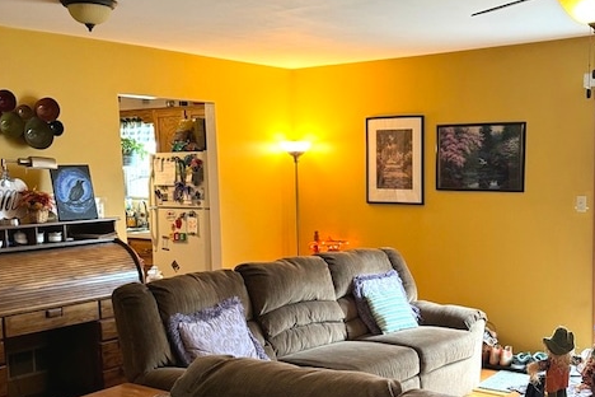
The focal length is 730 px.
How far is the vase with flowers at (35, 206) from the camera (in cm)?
453.9
